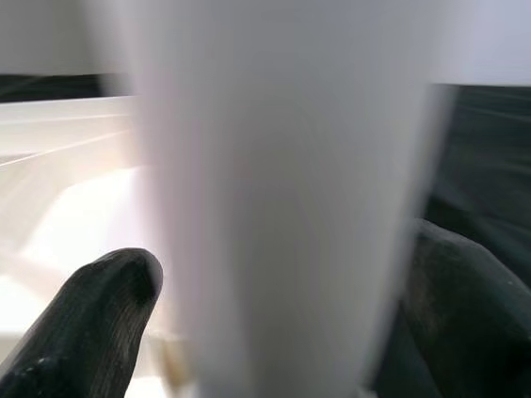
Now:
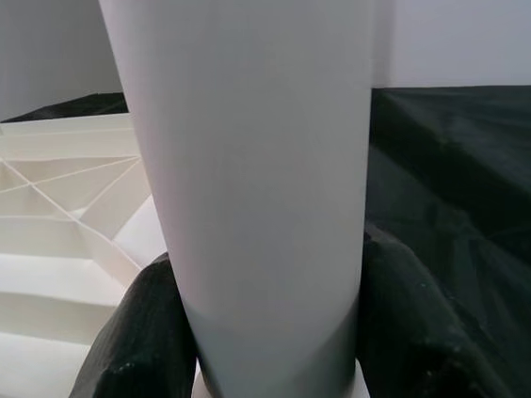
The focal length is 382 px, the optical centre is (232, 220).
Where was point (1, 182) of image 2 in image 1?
out of view
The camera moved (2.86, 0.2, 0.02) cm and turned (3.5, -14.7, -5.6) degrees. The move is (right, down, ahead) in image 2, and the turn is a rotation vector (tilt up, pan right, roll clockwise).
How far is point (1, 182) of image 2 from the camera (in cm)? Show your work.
Match in image 1: out of view, so can't triangulate
Depth by eye ≈ 33.1 cm
